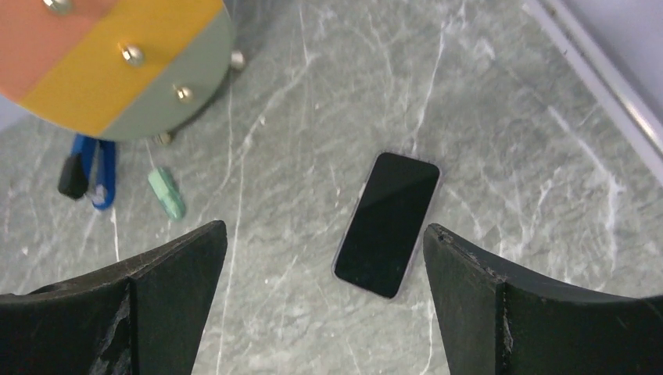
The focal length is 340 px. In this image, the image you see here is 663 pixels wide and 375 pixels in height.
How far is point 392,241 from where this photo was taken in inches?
13.57

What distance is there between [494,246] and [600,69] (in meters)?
0.210

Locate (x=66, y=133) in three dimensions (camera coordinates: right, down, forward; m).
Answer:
(-0.466, -0.090, 0.575)

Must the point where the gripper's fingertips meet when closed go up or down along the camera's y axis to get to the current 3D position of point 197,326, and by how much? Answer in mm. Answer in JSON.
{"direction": "down", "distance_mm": 31}

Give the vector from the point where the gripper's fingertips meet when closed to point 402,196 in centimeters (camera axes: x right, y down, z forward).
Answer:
(7.3, -0.8, 20.6)

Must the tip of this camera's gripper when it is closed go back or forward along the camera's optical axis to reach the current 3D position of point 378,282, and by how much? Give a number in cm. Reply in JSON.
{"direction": "forward", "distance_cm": 18.7}

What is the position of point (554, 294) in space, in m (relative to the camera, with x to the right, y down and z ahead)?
(0.043, 0.021, 0.066)

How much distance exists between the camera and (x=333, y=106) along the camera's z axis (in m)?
0.421

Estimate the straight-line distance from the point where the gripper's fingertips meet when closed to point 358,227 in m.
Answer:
0.213

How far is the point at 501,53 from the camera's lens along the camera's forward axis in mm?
372

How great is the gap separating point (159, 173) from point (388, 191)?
12.50 inches

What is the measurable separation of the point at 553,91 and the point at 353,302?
29.8 centimetres

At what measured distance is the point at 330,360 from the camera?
1.109 ft

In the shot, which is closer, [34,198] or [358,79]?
[358,79]

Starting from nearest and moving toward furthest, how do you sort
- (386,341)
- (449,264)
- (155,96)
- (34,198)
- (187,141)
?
(449,264) → (386,341) → (155,96) → (187,141) → (34,198)

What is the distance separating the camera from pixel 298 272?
0.375 m

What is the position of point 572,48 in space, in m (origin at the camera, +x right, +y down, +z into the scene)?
(0.245, -0.144, 0.350)

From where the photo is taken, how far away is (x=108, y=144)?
52.1cm

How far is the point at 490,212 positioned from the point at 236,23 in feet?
1.481

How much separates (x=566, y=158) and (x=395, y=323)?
22.9 centimetres

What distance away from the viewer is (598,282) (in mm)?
287

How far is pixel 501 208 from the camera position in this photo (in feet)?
1.076

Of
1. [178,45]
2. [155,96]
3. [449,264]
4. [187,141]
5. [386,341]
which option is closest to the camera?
[449,264]

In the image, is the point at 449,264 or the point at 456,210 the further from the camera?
the point at 456,210

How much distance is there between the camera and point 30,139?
60.2 cm

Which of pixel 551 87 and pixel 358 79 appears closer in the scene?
pixel 551 87

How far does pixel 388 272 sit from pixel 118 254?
14.78 inches
